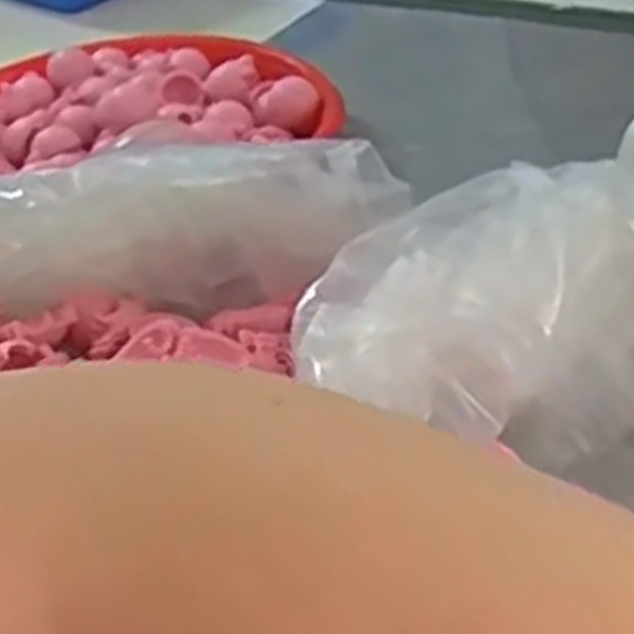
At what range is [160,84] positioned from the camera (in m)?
0.693

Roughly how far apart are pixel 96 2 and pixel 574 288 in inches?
24.89

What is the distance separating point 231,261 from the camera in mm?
501

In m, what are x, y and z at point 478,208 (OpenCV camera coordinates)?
(0.057, -0.038, 0.419)

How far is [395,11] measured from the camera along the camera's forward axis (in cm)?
85.5

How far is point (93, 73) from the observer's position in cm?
73.2

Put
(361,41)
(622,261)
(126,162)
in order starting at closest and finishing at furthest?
(622,261)
(126,162)
(361,41)

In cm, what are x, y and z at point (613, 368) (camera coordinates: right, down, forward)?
(10.8, 1.9, 43.9)

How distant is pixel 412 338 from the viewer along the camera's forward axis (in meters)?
0.381

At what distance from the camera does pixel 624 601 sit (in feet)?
0.659

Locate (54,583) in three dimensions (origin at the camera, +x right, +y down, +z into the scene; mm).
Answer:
(-42, 43, 194)

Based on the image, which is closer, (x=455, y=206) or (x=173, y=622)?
(x=173, y=622)

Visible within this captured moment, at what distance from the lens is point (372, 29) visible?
841mm

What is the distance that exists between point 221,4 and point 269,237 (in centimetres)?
43.9

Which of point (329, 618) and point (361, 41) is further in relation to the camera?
point (361, 41)

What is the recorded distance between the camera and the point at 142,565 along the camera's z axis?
19.9 cm

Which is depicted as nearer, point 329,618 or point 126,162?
point 329,618

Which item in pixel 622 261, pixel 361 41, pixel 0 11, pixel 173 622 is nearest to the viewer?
pixel 173 622

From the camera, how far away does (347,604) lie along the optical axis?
201 mm

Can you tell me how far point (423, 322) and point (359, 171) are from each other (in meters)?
0.111

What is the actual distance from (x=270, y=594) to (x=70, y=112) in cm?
52.8

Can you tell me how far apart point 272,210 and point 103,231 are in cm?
6.9
